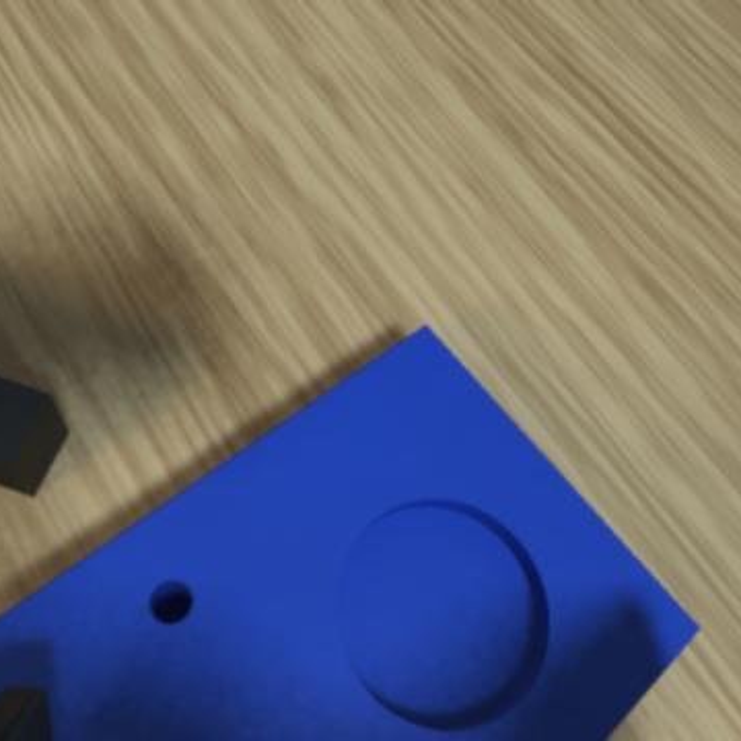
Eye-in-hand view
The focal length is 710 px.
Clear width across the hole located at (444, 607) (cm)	4.1
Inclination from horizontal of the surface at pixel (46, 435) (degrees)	90
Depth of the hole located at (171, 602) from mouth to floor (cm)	1.4
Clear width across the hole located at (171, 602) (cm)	0.7
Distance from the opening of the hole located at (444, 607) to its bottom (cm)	0.6
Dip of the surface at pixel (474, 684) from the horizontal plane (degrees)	0
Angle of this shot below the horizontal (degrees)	62
